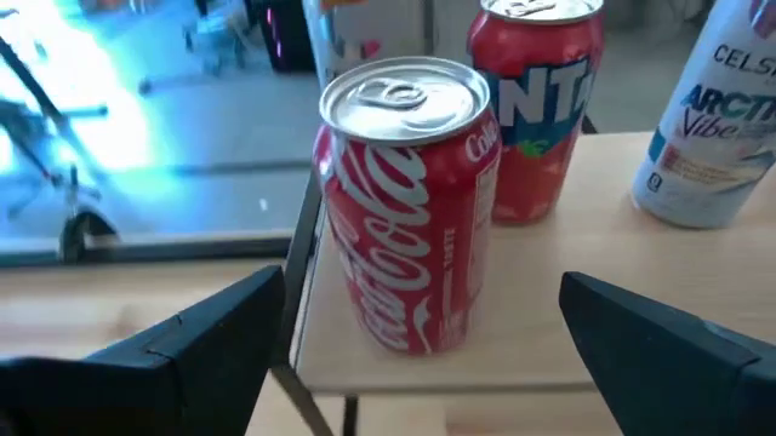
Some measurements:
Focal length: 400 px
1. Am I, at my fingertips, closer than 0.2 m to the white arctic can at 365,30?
Yep
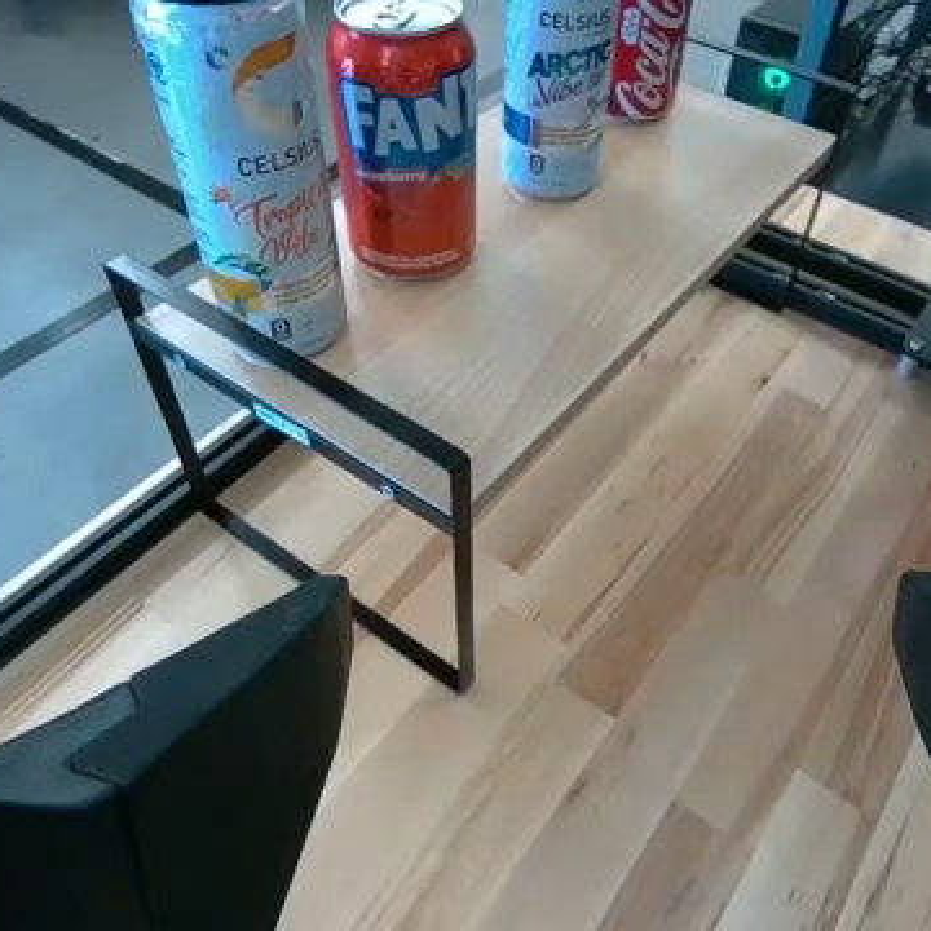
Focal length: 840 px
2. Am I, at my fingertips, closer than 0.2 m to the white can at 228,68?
Nope
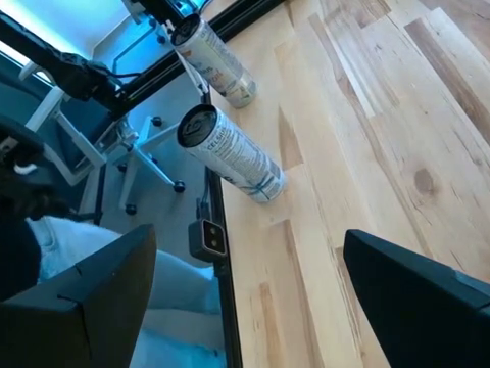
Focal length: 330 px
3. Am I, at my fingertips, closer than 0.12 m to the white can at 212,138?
Nope
